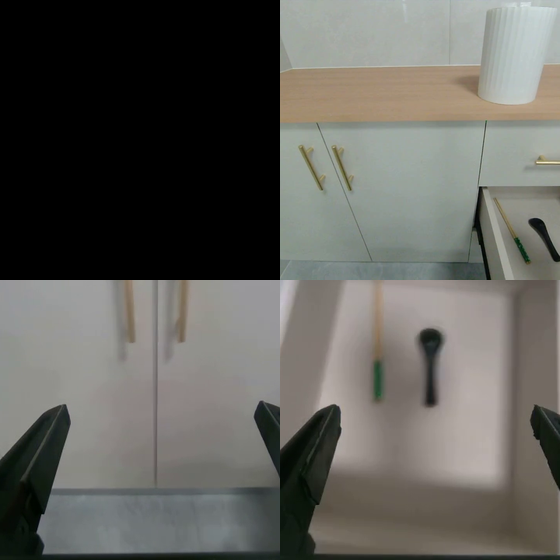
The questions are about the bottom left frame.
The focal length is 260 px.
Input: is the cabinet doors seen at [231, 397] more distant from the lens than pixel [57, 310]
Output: Yep
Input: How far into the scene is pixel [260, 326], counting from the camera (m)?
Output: 0.407 m
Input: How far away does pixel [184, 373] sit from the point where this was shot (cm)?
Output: 46.7 cm
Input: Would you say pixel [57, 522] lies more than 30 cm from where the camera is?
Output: Yep
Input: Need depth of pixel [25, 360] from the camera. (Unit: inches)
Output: 17.7 in
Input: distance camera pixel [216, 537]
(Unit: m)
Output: 0.721 m
